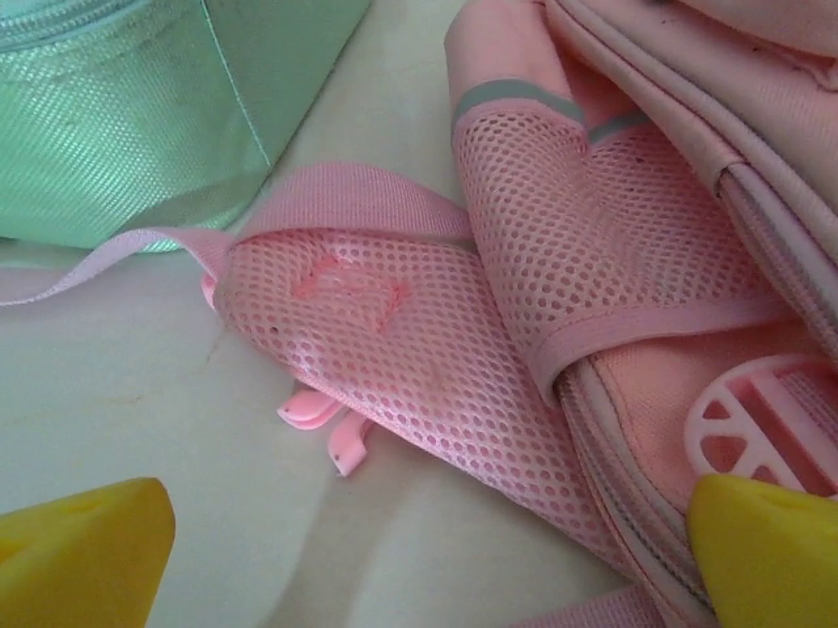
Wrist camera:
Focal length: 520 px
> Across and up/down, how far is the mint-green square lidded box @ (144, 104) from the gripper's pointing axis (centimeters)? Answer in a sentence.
Move the gripper 8.4 cm to the left and 6.0 cm up.
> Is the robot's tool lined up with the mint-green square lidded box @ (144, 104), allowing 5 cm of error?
No
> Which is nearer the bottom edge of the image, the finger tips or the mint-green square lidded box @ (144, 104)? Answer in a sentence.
The finger tips are nearer the bottom of the image than the mint-green square lidded box @ (144, 104).
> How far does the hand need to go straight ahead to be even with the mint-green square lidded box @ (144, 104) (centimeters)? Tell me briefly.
9.4 cm along the approach axis.
